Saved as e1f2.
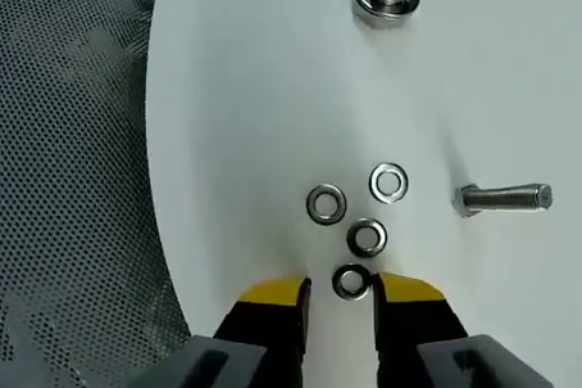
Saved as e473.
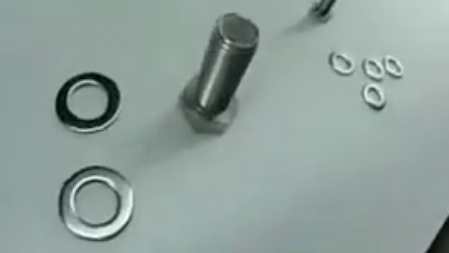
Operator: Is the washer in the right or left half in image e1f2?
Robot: right
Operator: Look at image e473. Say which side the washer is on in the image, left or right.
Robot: left
